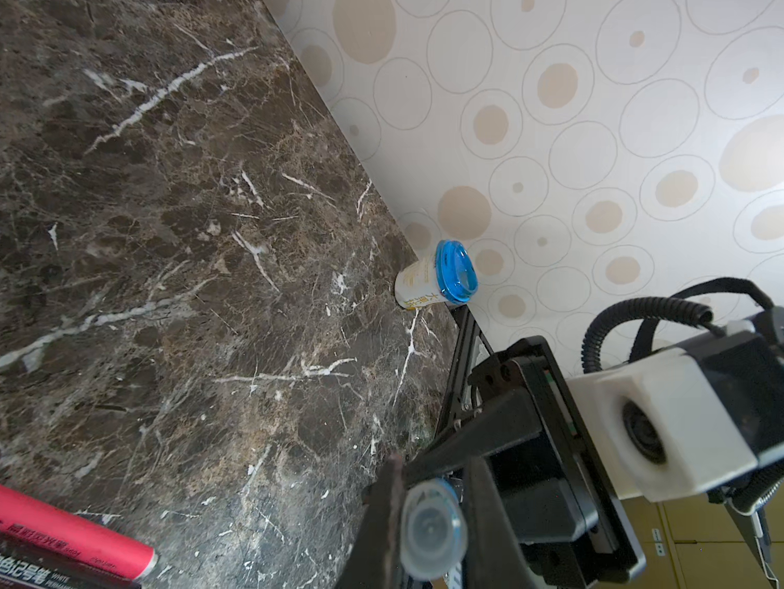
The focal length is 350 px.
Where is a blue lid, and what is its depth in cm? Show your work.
Position in the image: (454, 267)
Endpoints: (446, 240), (463, 303)
Size in the image = sqrt((463 - 446)**2 + (303 - 240)**2) = 65 px
Real size ~ 9.2 cm
Depth = focal length * real size / size in the image = 350 * 9.2 / 65 = 49.5 cm
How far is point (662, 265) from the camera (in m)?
0.638
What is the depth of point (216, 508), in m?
0.264
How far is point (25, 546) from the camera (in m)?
0.180
